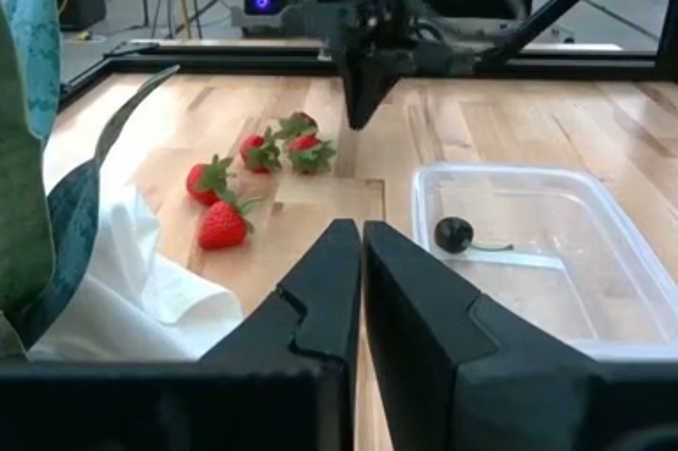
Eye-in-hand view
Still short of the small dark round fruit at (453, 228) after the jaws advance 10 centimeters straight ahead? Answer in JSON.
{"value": true}

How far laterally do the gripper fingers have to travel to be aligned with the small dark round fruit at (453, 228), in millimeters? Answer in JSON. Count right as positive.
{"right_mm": 91}

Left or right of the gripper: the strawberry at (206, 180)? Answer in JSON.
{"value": "left"}

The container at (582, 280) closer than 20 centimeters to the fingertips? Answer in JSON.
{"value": false}

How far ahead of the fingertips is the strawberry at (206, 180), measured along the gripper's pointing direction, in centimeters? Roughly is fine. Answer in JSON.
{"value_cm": 32}

